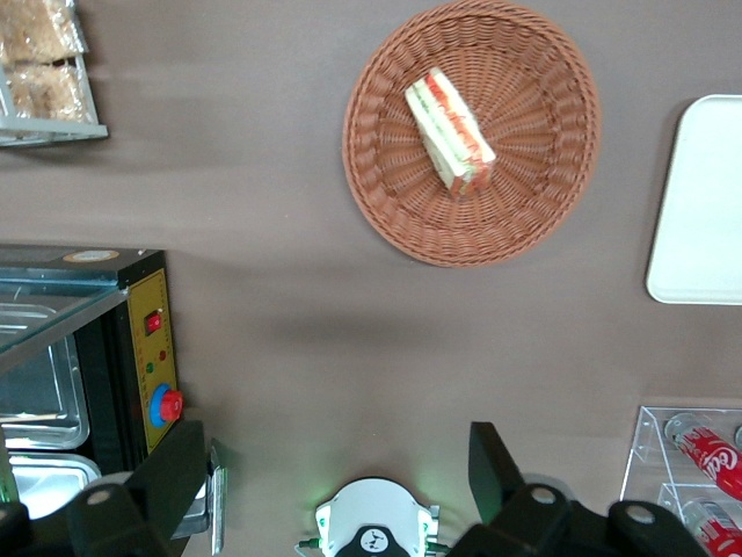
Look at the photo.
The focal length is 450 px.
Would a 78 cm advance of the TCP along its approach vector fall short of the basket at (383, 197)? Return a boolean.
False
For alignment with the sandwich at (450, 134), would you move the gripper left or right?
Right
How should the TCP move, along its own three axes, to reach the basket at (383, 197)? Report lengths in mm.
Right by 26 mm, up by 93 mm, forward by 427 mm
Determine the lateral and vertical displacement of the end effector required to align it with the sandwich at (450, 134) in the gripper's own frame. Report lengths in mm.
Right by 93 mm, up by 156 mm
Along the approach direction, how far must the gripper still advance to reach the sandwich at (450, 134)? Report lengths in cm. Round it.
Around 33 cm
